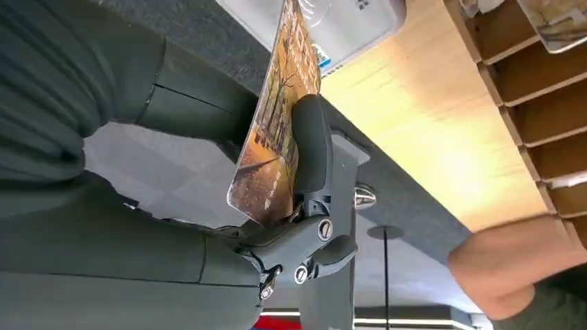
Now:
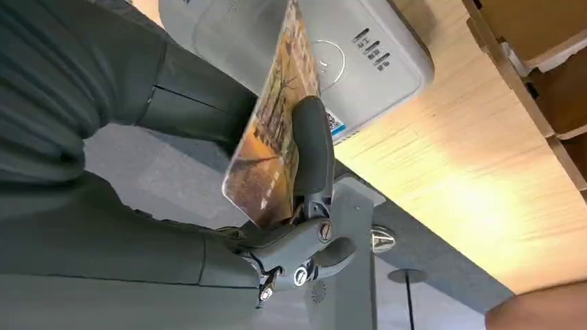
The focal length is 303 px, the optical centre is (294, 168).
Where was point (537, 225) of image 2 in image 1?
[491, 165]
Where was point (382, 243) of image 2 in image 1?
[364, 202]
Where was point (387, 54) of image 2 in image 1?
out of view
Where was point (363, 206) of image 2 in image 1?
[348, 163]
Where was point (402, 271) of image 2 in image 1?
[381, 227]
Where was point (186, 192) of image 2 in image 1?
[175, 144]
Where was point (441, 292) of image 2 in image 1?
[416, 248]
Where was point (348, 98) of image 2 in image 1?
[334, 33]
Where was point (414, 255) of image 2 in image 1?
[393, 213]
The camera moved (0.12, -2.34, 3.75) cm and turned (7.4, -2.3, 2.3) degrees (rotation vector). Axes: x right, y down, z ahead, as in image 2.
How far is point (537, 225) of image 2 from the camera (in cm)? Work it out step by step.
Match in image 1: (491, 165)
Lens distortion: small
Without the rotation = (491, 165) rotated by (-7.4, 2.3, -2.3) degrees = (510, 196)
Disparity in y = 196 − 225 = -29 px
Pixels from centre = 196 − 168 = 28 px
Depth = (focal length × move down − pixels from centre × move ahead) / disparity = (303 × (-2.34) − 28 × 3.75) / (-29) = (-709.02 − 105) / (-29) = -814.02 / (-29) = 28.1 cm
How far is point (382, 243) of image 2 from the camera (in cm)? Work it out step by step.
Match in image 1: (364, 202)
Lens distortion: small
Without the rotation = (364, 202) rotated by (-7.4, 2.3, -2.3) degrees = (381, 240)
Disparity in y = 240 − 243 = -3 px, too small to triangulate
Depth by eye ≈ 186.8 cm
